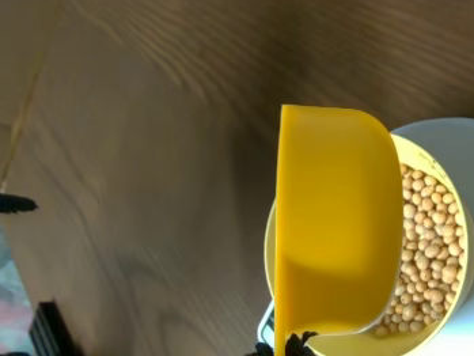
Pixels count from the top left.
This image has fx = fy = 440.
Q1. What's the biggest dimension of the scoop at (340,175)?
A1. It comes to about 5.8 cm.

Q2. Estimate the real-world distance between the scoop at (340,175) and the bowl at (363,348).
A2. Estimated: 15.1 cm.

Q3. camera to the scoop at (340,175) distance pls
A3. About 10.4 cm.

